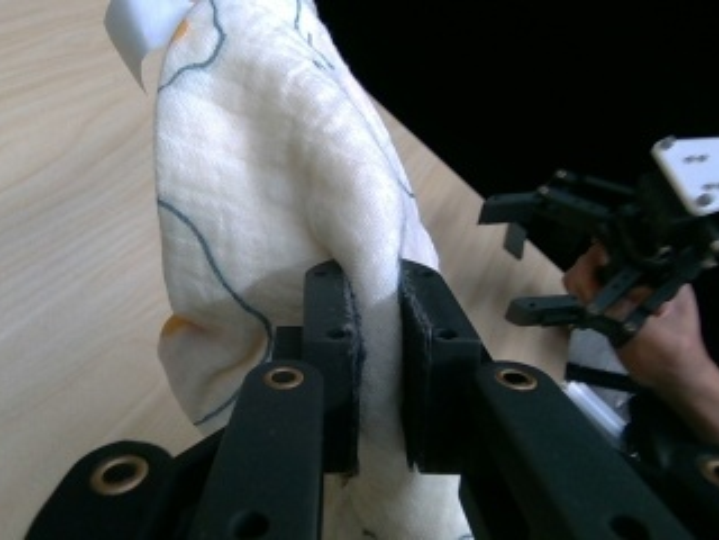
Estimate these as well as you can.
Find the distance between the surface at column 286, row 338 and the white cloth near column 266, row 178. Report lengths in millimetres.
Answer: 41 mm
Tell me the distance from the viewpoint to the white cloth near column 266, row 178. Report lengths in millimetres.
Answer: 112 mm
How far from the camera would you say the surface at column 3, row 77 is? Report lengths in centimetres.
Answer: 26.1 cm
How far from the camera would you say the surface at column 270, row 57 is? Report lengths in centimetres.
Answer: 10.8 cm
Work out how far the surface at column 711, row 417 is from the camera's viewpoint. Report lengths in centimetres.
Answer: 37.3 cm
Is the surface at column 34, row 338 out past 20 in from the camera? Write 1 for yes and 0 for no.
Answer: 0
